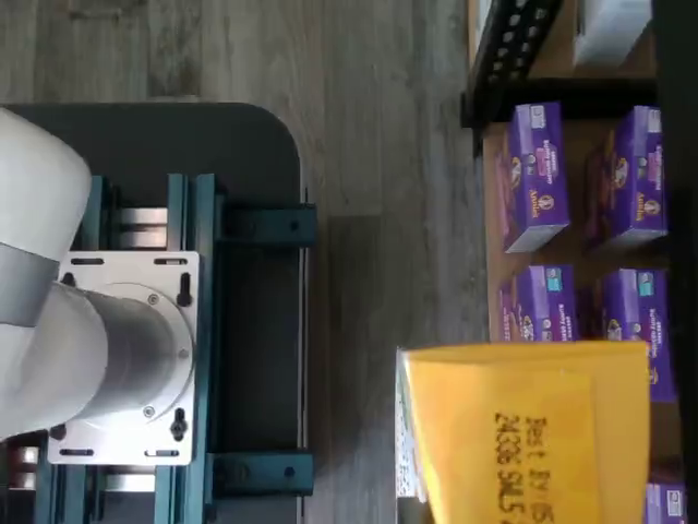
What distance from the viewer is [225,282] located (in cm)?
65.9

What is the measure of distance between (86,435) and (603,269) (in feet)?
2.194

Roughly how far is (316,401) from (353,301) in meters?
0.157

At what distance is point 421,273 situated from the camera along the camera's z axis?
99.5cm

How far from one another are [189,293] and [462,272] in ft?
1.661

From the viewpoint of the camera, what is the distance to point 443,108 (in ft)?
3.391

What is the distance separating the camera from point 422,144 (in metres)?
1.026

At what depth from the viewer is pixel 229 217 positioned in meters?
0.644

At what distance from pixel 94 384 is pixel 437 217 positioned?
672mm

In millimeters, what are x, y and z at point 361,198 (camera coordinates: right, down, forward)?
(5, -117, 1017)

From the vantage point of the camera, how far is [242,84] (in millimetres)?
1059

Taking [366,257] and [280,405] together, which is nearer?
[280,405]

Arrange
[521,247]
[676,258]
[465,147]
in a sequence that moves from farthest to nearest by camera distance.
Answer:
[465,147]
[521,247]
[676,258]

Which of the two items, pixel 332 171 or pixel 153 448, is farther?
pixel 332 171

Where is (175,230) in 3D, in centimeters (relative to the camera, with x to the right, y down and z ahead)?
(-17.1, -4.0, 61.3)

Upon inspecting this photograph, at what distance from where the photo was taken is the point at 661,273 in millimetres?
695

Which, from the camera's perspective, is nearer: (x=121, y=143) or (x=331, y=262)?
(x=121, y=143)

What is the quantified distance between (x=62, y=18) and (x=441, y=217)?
27.96 inches

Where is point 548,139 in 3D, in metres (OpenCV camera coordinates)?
(0.209, -0.148, 0.727)

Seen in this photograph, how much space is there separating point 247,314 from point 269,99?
1.647ft

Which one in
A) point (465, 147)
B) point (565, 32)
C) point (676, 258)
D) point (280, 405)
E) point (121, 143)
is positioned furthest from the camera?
point (465, 147)

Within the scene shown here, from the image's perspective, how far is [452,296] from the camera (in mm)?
988

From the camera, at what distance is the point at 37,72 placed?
42.61 inches
